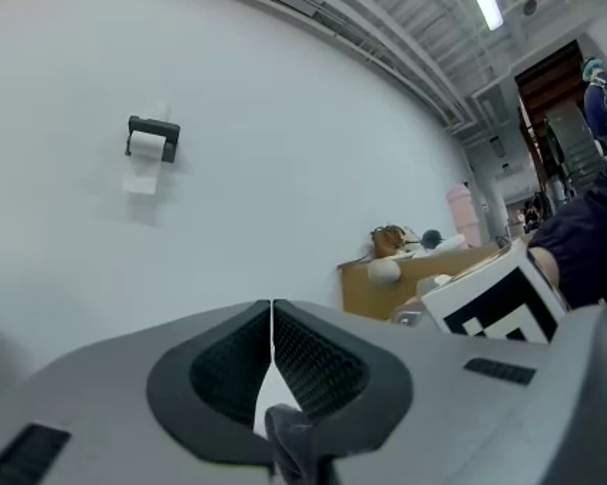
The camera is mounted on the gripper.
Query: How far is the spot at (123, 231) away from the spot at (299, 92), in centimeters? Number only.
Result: 114.1
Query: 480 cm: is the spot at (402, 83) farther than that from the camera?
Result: no
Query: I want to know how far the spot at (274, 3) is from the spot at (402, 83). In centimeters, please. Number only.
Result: 183.9
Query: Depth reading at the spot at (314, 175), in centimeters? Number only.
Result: 99.1
